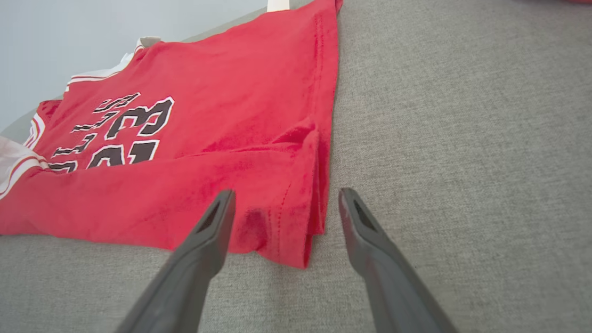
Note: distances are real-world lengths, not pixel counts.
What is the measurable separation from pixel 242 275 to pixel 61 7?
72.8cm

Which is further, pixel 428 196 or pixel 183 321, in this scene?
pixel 428 196

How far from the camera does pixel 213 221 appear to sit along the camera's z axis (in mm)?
91

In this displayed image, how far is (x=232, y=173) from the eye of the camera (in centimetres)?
16.0

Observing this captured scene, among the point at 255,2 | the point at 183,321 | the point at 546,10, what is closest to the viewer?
the point at 183,321

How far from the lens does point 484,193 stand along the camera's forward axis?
12.0cm

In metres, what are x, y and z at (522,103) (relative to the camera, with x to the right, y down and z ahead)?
(0.120, -0.034, 0.138)

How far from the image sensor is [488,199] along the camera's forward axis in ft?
0.386

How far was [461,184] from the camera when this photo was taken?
125mm

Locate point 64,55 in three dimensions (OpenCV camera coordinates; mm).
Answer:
(-547, -262, 618)

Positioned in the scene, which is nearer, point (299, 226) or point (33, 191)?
point (299, 226)

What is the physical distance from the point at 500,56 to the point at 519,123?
2.17 inches

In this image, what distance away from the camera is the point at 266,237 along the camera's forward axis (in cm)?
13.4

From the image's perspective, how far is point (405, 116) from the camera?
15.7cm

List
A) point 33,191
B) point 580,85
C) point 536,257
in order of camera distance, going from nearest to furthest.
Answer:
point 536,257 < point 580,85 < point 33,191

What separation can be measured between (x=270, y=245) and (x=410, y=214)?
7.2 centimetres

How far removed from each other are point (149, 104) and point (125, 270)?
16.3cm

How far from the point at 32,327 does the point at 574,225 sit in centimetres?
32.0

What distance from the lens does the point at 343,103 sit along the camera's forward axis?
0.585 feet

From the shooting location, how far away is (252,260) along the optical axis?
0.450 feet

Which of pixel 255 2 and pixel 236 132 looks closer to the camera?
pixel 236 132

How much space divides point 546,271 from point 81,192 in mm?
293

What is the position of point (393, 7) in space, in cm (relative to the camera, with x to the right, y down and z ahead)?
(8.4, -13.6, 23.4)
